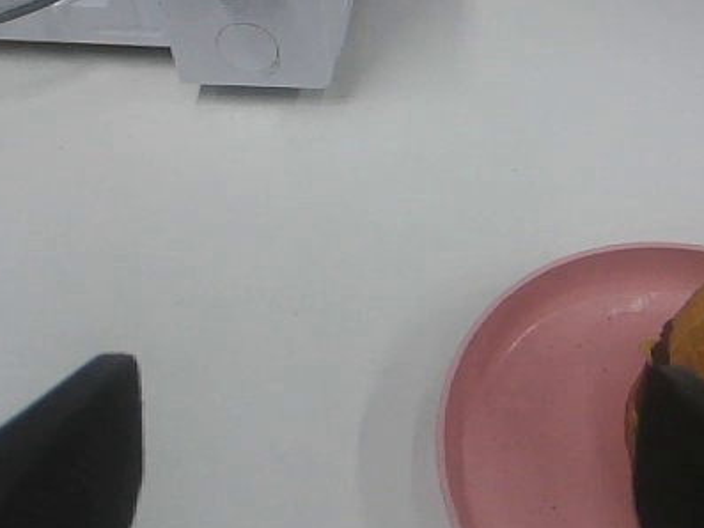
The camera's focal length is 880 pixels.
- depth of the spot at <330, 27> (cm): 49.9
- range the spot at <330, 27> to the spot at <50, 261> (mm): 197
